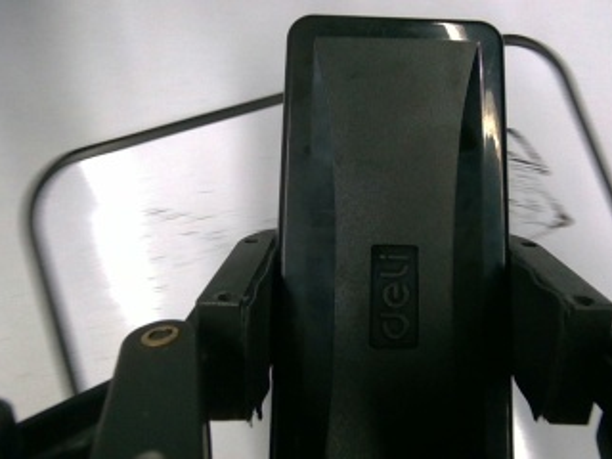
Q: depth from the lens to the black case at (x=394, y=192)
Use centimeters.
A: In camera coordinates, the black case at (x=394, y=192) has a depth of 7.8 centimetres.
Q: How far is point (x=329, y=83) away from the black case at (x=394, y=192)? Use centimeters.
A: A string stretched from point (x=329, y=83) to the black case at (x=394, y=192) would measure 2.5 centimetres.
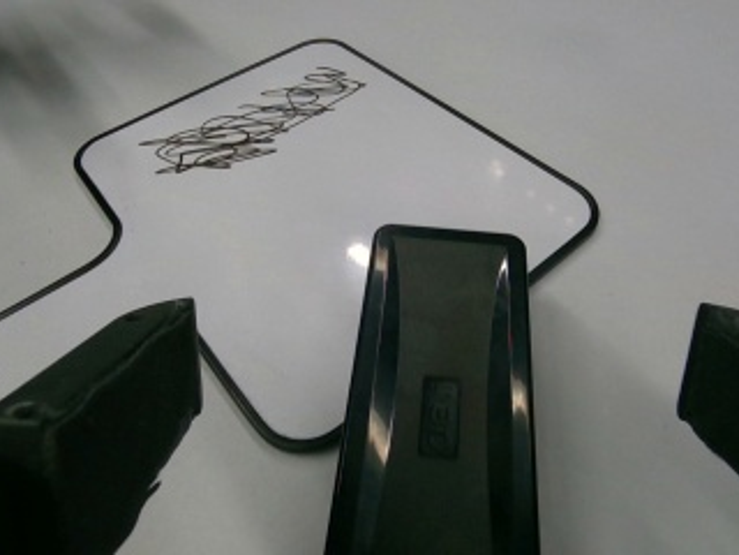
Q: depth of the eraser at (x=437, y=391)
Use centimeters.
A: In camera coordinates, the eraser at (x=437, y=391) has a depth of 13.2 centimetres.
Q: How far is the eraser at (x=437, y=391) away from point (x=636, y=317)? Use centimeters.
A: A string stretched from the eraser at (x=437, y=391) to point (x=636, y=317) would measure 8.8 centimetres.
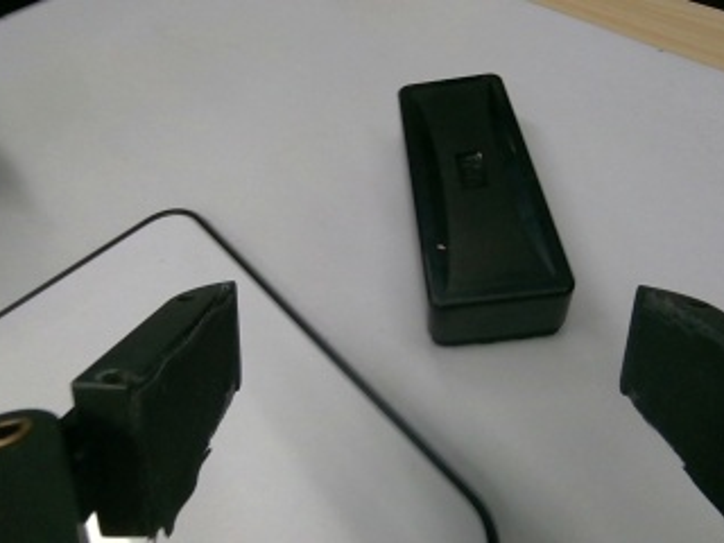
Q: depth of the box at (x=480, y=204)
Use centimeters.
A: In camera coordinates, the box at (x=480, y=204) has a depth of 18.0 centimetres.
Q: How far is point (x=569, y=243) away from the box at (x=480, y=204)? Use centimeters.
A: A string stretched from point (x=569, y=243) to the box at (x=480, y=204) would measure 4.5 centimetres.
